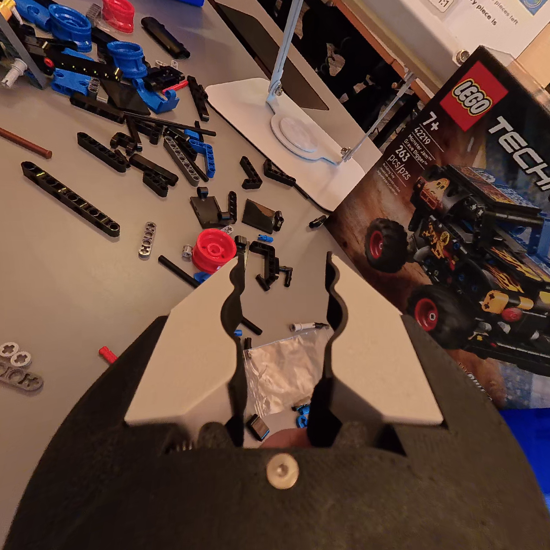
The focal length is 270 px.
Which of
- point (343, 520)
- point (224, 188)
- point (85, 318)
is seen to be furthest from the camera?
point (224, 188)

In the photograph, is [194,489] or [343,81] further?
[343,81]

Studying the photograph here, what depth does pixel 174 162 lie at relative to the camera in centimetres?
26.2

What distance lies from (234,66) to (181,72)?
129 mm

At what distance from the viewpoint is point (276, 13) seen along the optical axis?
219.4 centimetres

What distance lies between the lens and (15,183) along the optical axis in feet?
0.613

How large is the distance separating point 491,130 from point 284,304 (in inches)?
7.74

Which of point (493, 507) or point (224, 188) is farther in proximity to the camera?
point (224, 188)

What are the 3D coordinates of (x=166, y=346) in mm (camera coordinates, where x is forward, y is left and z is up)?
(80, 32, -21)

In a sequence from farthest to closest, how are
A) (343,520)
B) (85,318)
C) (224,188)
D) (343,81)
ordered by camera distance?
1. (343,81)
2. (224,188)
3. (85,318)
4. (343,520)

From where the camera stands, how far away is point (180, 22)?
40.0cm

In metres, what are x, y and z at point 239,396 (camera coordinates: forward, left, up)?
(0.074, 0.010, -0.034)

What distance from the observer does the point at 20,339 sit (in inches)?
5.82

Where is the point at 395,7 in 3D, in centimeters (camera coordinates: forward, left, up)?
(23.2, -10.2, 22.4)

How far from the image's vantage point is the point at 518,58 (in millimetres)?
240

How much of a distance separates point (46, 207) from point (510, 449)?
0.838ft

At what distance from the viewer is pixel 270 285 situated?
242 mm

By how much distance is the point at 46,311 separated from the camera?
0.522ft

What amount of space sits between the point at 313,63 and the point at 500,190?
2424 mm

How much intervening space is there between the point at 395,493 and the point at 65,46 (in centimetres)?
38.7

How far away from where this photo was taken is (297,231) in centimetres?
29.7

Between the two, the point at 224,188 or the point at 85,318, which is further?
the point at 224,188
